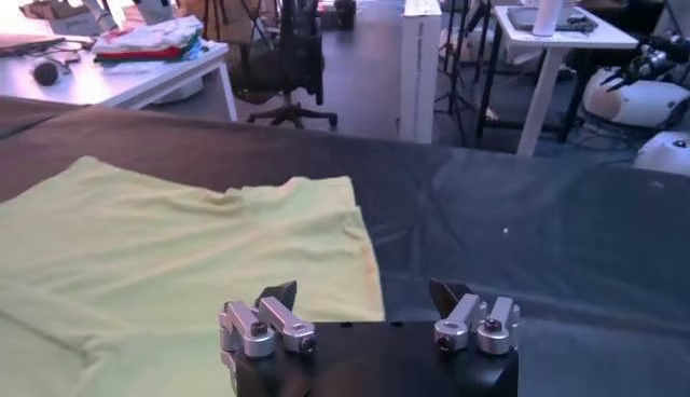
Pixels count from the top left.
excess range of the spot at <396, 117> relative to the spot at <481, 122> = 0.4 metres.
the spot at <466, 55> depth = 3.4 metres.
depth reading for the spot at <580, 360> = 0.3 metres.
the spot at <362, 245>–the spot at <466, 55> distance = 3.5 metres.
nearer of the spot at <380, 123> and the spot at <362, 245> = The spot at <362, 245>.
measured depth of the spot at <416, 237> = 0.4 metres.
